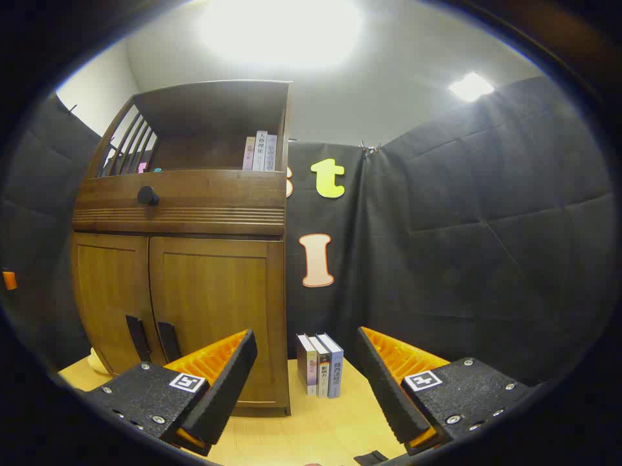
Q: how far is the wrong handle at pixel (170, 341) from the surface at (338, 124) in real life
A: Roughly 65.5 inches in a straight line.
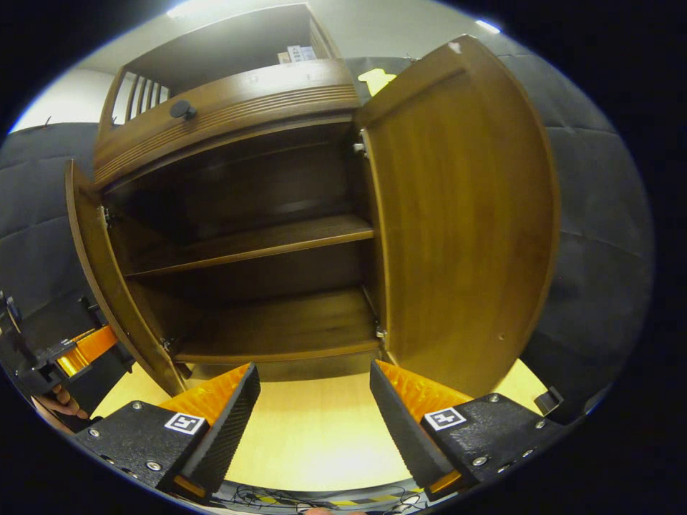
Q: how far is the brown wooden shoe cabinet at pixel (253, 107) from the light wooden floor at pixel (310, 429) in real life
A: Roughly 26.1 inches in a straight line.
